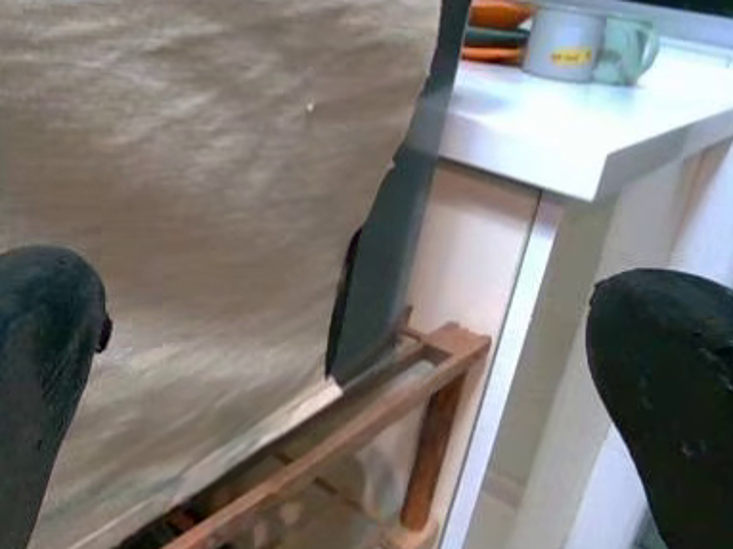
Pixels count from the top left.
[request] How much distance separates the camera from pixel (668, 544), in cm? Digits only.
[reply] 9.3
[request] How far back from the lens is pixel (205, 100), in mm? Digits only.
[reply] 265
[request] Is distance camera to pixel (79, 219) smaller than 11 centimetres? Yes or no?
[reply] No
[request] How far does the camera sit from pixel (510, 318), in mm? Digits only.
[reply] 626
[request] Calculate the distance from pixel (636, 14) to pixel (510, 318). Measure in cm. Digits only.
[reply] 58.8
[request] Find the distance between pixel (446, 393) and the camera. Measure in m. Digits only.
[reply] 0.635
